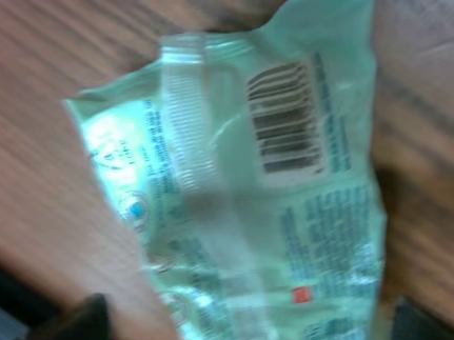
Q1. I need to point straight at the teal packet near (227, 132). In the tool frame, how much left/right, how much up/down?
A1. left by 0.2 inches / up by 1.9 inches

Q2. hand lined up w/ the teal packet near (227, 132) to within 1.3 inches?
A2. no

